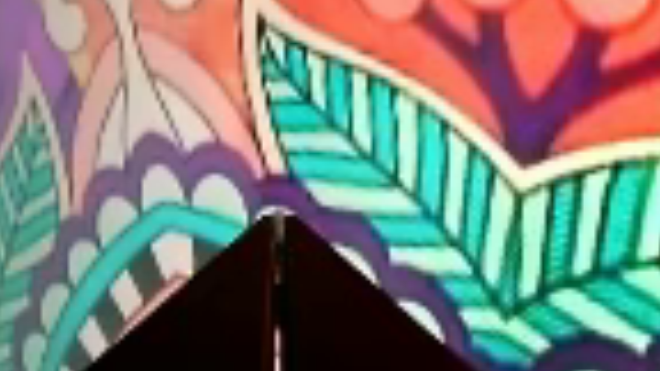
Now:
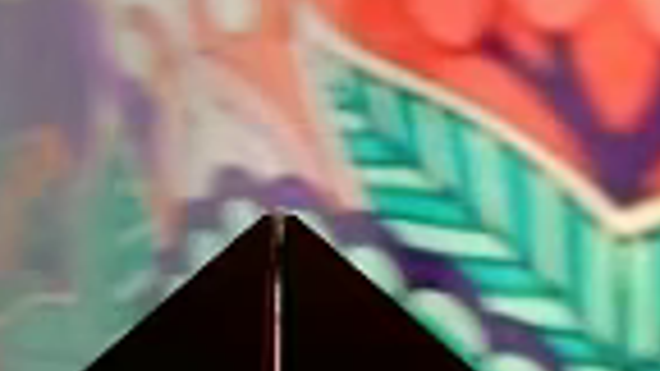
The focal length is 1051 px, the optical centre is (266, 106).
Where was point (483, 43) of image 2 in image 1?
[418, 20]
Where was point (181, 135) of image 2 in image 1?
[106, 105]
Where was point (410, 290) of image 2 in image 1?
hidden
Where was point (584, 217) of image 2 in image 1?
[488, 175]
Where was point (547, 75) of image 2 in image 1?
[473, 49]
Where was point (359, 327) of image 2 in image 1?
on the gripper
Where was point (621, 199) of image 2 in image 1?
[523, 158]
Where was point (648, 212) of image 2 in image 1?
[546, 169]
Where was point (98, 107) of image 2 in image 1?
[20, 79]
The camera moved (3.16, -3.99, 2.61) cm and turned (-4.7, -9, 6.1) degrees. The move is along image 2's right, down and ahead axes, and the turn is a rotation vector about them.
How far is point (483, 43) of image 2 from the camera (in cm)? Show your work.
Same point in image 1: (418, 20)
Lens distortion: small
With the camera's turn undone = (418, 20) rotated by (4.7, 9, -6.1) degrees = (579, -98)
Disparity in y = -98 − 43 = -141 px
Pixels from centre = -98 − 106 = -204 px
Depth = (focal length × move down − pixels from centre × move ahead) ÷ disparity = (1051 × (-3.99) − (-204) × 2.61) ÷ (-141) = (-4193.49 − (-532.44)) ÷ (-141) = -3661.05 ÷ (-141) = 26.0 cm
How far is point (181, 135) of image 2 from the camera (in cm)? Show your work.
Same point in image 1: (106, 105)
Lens distortion: small
With the camera's turn undone = (106, 105) rotated by (4.7, 9, -6.1) degrees = (268, 27)
Disparity in y = 27 − 135 = -108 px
Pixels from centre = 27 − 106 = -79 px
Depth = (focal length × move down − pixels from centre × move ahead) ÷ disparity = (1051 × (-3.99) − (-79) × 2.61) ÷ (-108) = (-4193.49 − (-206.19)) ÷ (-108) = -3987.3 ÷ (-108) = 36.9 cm
